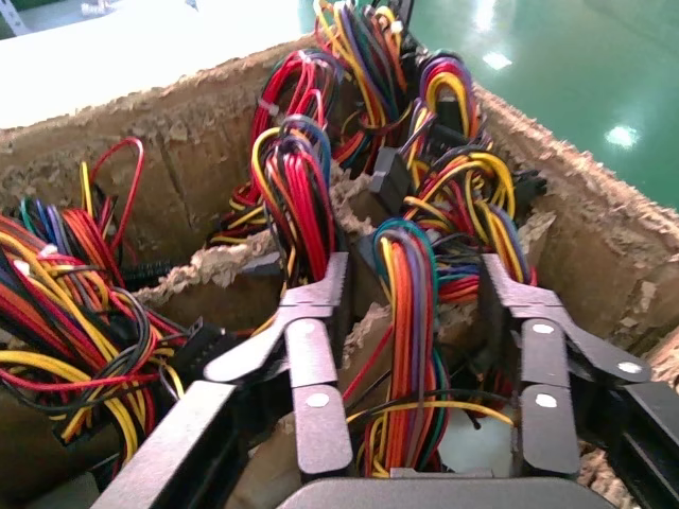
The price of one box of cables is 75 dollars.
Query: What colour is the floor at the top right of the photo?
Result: Green
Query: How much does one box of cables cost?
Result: One box of cables costs 75 dollars.
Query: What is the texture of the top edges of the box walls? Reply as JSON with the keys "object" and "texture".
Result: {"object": "top edges of the box walls", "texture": "rough and ragged"}
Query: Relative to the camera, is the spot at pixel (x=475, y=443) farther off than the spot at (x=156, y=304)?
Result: yes
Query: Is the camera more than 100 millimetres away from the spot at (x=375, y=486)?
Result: no
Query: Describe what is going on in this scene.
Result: A two-fingered gripper reaches into a worn, divided cardboard box. The compartments hold bundles of multicoloured wires, many of them looped and tied together. A shiny floor reflecting bright lights can be seen beyond the box.
